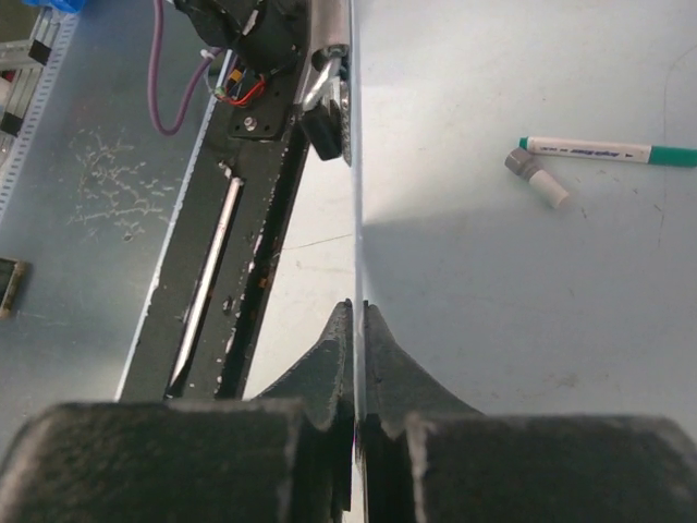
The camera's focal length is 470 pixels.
In this image, the depth of the surface at (391,460) is roughly 4.6 cm.
In this image, the depth of the surface at (64,364) is roughly 54.7 cm.
In this image, the depth of the surface at (492,48) is roughly 41.3 cm.
In this image, the depth of the surface at (138,85) is roughly 62.0 cm.
